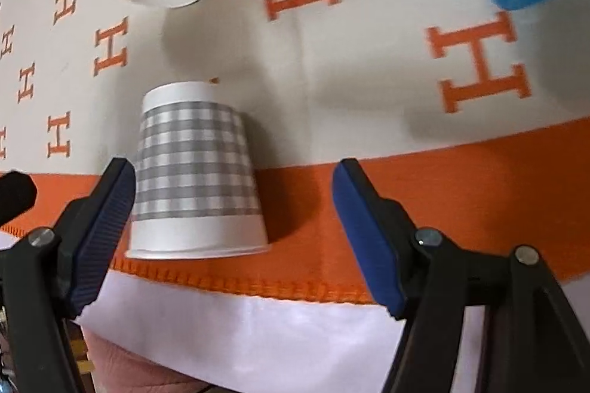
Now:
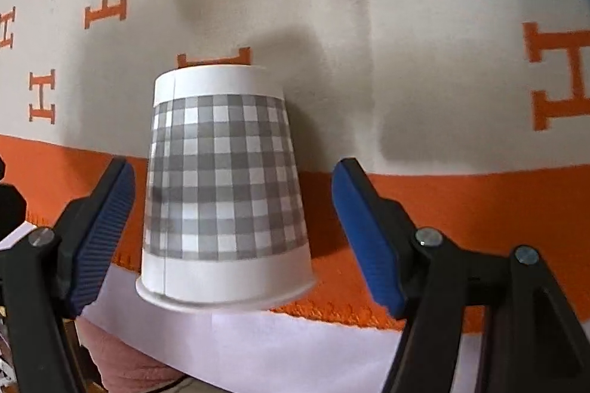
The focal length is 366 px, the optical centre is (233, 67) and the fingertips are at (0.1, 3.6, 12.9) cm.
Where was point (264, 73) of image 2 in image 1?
[220, 87]
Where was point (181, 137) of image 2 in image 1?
[158, 132]
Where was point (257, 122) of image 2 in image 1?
[213, 121]
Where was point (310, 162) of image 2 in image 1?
[265, 161]
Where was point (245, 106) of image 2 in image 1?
[203, 109]
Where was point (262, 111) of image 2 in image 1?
[216, 114]
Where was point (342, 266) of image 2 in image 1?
[298, 248]
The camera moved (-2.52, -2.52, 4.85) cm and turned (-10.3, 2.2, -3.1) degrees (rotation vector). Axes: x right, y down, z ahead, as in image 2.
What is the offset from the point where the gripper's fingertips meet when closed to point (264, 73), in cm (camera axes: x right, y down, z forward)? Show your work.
Same point in image 1: (220, 87)
Lens distortion: small
Corrected for the turn = (220, 87) rotated by (10.3, -2.2, 3.1) degrees = (206, 20)
Shift in x = 206 - 264 = -58 px
Pixels from centre = 206 - 233 = -27 px
Depth = (focal length · move right - pixels from centre · move ahead) / shift = (366 · (-2.52) - (-27) · 4.85) / (-58) = (-922.32 - (-130.95)) / (-58) = -791.37 / (-58) = 13.6 cm
Right of the camera = (x - centre x) · depth / focal length = (264 - 233) · 13.6 / 366 = 1.2 cm
Down from the camera = (y - centre y) · depth / focal length = (73 - 67) · 13.6 / 366 = 0.2 cm
Offset = (right, down, depth) - fingertips = (1.2, 0.2, 13.6) - (0.1, 3.6, 12.9) = (1.1, -3.4, 0.7) cm
Between the fingers? no
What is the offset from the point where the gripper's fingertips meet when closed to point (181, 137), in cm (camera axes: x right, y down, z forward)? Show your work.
Same point in image 1: (158, 132)
Lens distortion: small
Corrected for the turn = (158, 132) rotated by (10.3, -2.2, 3.1) degrees = (143, 61)
Shift in y = 61 - 137 = -76 px
Pixels from centre = 61 - 67 = -6 px
Depth = (focal length · move down - pixels from centre · move ahead) / shift = (366 · (-2.52) - (-6) · 4.85) / (-76) = (-922.32 - (-29.1)) / (-76) = -893.22 / (-76) = 11.8 cm
Right of the camera = (x - centre x) · depth / focal length = (181 - 233) · 11.8 / 366 = -1.7 cm
Down from the camera = (y - centre y) · depth / focal length = (137 - 67) · 11.8 / 366 = 2.3 cm
Offset = (right, down, depth) - fingertips = (-1.7, 2.3, 11.8) - (0.1, 3.6, 12.9) = (-1.8, -1.3, -1.1) cm
Between the fingers? maybe
